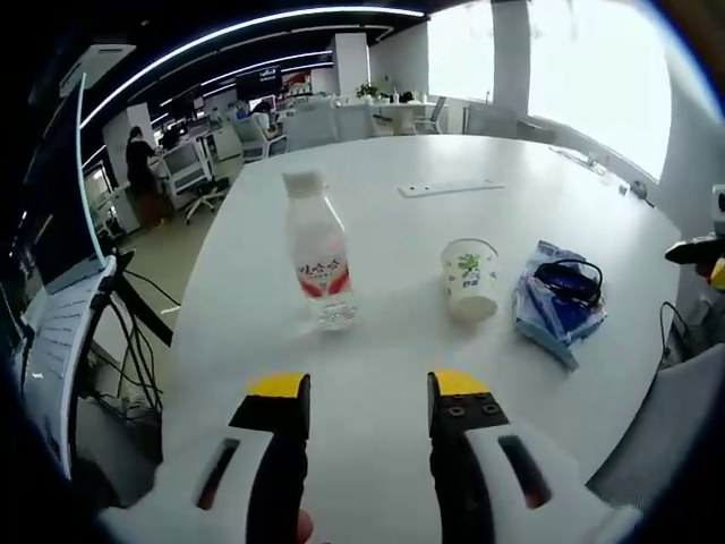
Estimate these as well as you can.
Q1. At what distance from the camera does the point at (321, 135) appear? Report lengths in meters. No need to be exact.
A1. 0.97 meters

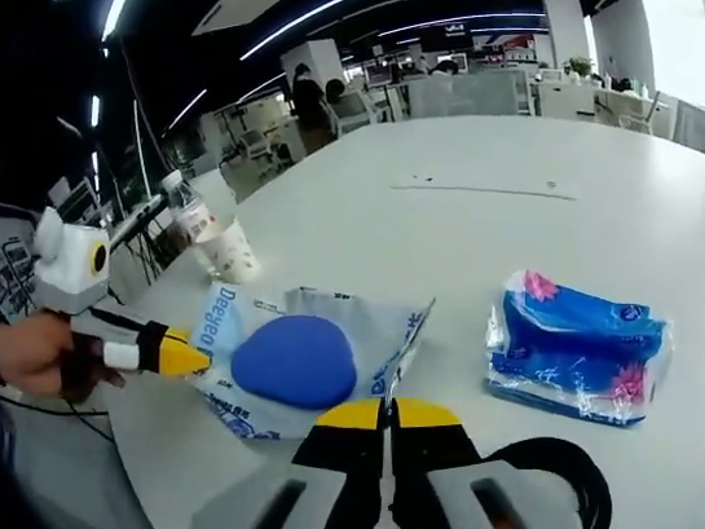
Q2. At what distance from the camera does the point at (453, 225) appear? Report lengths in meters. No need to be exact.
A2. 0.32 meters

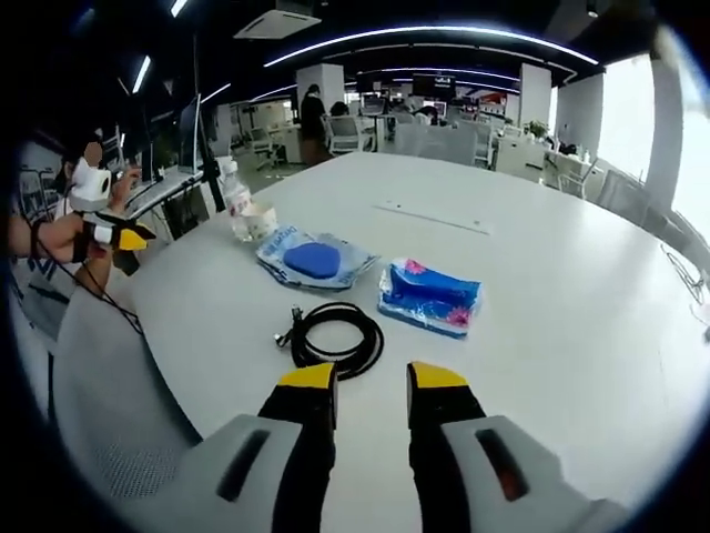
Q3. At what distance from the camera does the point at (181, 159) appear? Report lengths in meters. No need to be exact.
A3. 0.56 meters

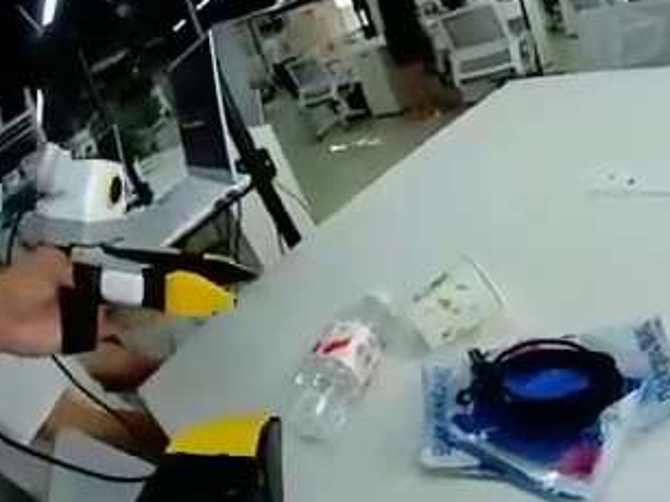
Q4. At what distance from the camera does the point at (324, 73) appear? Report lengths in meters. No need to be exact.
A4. 4.79 meters

